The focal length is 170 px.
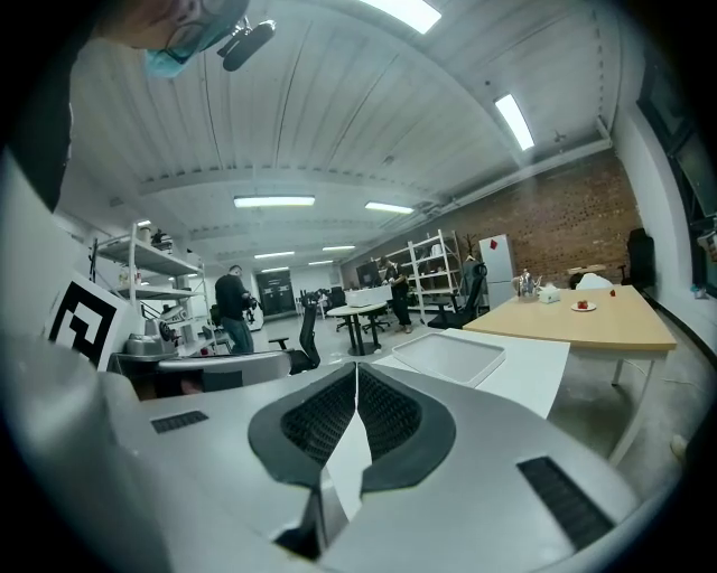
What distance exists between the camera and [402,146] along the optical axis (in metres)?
1.93

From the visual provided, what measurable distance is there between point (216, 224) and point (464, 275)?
5.37 meters

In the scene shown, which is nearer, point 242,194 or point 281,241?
point 242,194

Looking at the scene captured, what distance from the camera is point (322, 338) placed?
12.431 ft

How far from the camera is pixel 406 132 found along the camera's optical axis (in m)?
1.68

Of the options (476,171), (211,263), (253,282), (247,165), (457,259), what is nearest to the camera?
(247,165)

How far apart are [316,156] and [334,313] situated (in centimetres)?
224.9

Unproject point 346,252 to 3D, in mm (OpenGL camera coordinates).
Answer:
(-417, 1118, -6361)

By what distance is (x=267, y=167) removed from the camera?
1.87m

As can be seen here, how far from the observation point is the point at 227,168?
162.3cm

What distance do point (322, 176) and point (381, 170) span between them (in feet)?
3.23

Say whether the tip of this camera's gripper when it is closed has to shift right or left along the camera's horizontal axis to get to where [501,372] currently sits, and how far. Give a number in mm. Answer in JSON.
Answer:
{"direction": "right", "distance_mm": 446}

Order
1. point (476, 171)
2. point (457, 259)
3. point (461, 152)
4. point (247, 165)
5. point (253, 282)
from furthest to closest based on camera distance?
point (253, 282)
point (457, 259)
point (476, 171)
point (461, 152)
point (247, 165)

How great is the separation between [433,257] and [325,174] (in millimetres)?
2887

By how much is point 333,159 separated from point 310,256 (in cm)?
430.8

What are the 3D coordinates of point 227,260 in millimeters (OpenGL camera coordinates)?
(-4210, 698, -4694)

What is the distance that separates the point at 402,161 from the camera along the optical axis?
2295 mm

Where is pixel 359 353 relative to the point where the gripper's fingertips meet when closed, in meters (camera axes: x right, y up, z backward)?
(0.029, -1.086, -2.465)

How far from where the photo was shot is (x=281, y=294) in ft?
20.08

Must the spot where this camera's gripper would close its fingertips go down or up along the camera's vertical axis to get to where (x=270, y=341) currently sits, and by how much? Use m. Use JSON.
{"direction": "down", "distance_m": 0.653}

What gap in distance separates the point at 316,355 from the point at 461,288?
343.4 cm

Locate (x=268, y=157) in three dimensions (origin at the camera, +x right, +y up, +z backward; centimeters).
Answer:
(-112.6, 157.2, -170.2)

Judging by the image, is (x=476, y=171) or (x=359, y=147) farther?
(x=476, y=171)

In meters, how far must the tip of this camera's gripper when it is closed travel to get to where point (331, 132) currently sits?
2.31

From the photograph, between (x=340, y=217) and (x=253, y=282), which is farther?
(x=253, y=282)

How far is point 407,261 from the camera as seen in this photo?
16.866 ft

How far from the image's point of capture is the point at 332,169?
227.0 cm
